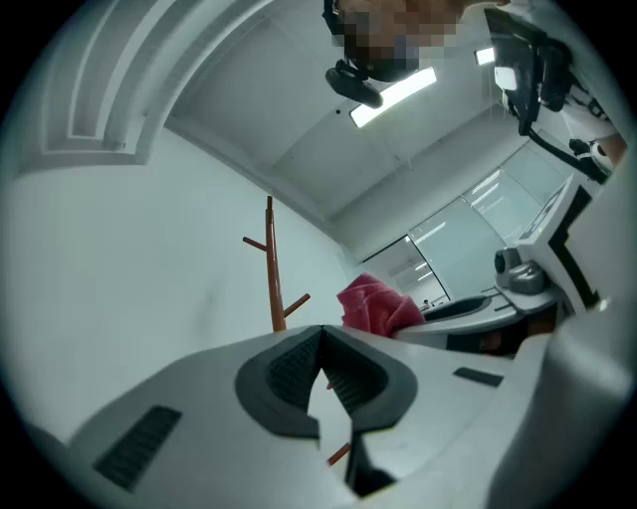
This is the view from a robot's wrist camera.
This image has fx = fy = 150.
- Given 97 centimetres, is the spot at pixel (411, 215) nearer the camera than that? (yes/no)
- No
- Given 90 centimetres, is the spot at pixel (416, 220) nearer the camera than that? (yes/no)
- No
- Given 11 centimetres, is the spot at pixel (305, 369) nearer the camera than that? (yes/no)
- Yes
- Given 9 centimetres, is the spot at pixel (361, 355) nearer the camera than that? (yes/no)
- Yes
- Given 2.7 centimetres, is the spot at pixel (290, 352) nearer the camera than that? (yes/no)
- No
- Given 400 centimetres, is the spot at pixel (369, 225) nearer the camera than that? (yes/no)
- Yes
